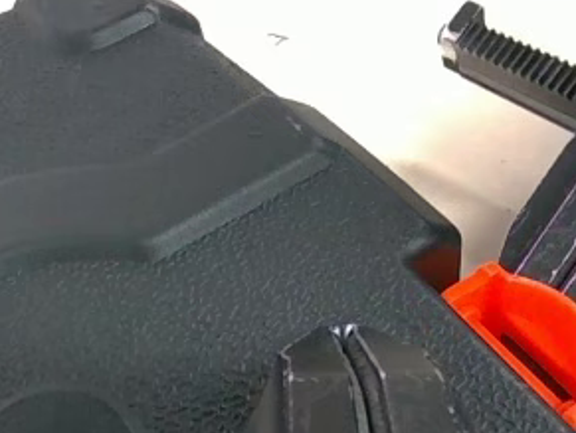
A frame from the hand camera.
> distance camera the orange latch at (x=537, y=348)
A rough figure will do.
4 inches or so.
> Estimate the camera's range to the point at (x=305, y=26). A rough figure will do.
I'd estimate 9 inches.
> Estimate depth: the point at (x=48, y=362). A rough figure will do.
About 4 inches from the camera.
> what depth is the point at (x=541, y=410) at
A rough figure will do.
Around 4 inches.
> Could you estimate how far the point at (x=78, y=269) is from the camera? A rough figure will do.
Looks like 5 inches.
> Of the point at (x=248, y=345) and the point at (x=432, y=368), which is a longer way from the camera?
I think the point at (x=248, y=345).
